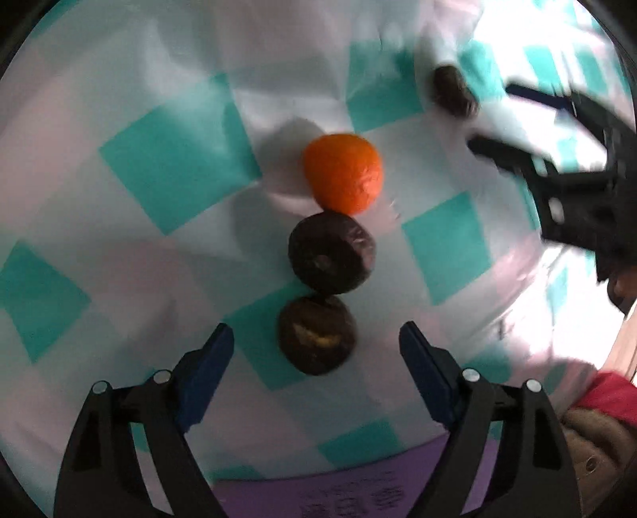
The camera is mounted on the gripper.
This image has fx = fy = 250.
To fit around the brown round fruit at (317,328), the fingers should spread 0.040 meters.
